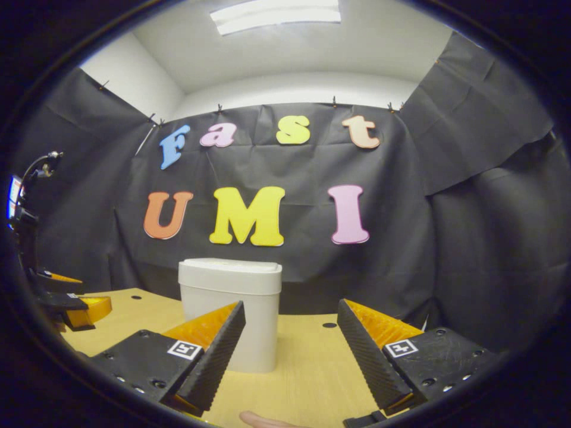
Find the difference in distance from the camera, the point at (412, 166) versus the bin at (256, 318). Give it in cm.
51.7 cm farther.
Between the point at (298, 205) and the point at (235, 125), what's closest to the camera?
That would be the point at (298, 205).
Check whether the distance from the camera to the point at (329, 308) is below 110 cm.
Yes
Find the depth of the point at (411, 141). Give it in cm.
Approximately 82.7 cm.
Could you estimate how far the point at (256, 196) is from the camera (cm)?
It's 90.3 cm away.
